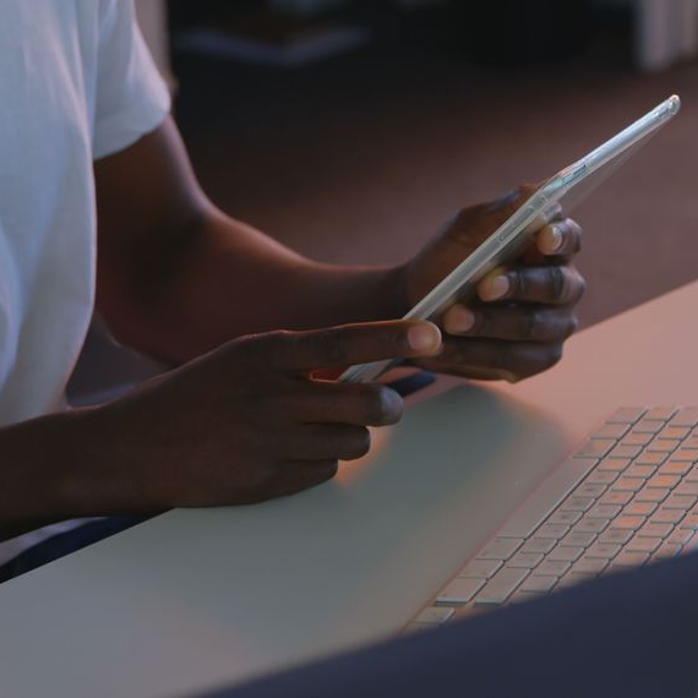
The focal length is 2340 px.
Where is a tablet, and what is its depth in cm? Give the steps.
Position in the image: (529, 222)
Edges: (339, 379), (675, 96)
Apparent size = sqrt((675 - 339)**2 + (379 - 96)**2) = 439 px
True size ~ 22.8 cm
Distance from the camera = focal length * true size / apparent size = 2340 * 22.8 / 439 = 121.5 cm
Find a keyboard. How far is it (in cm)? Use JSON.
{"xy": [622, 502], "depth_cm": 116.6}
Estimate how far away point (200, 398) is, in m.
1.207
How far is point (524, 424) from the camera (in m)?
1.288
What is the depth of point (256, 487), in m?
1.200
